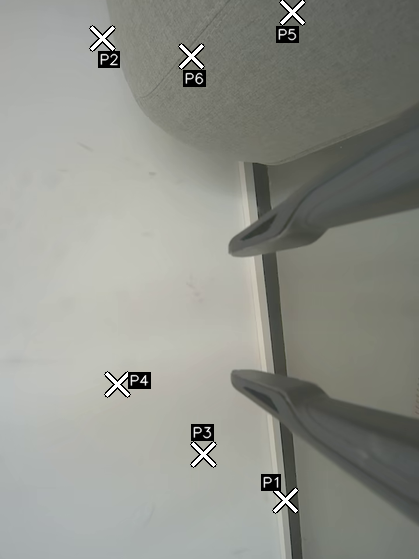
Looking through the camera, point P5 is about 18.2 cm away.
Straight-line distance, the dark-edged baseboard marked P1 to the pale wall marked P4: 51.6 cm.
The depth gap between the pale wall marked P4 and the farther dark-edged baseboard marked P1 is 20.6 cm.
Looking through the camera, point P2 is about 41.1 cm away.
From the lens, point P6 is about 23.7 cm away.
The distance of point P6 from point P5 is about 8.6 cm.
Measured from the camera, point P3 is 48.9 cm away.
